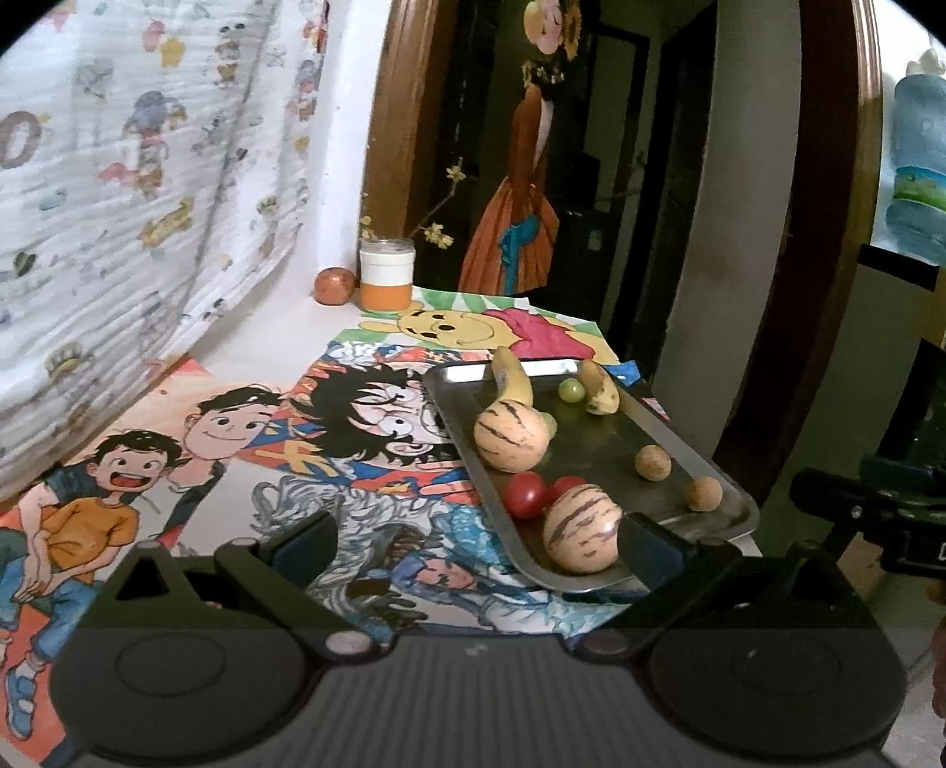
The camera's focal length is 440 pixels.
If the robot picked up the Pooh drawing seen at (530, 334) and carried it over to the reddish fruit seen at (524, 497), would it move up or down in the image? Answer: Down.
Looking at the Pooh drawing, would the banana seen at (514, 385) have to come closer to the camera or go farther from it to end up there? Answer: Farther.
Is the striped pepino melon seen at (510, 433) under 110 mm across? Answer yes or no. Answer: Yes.
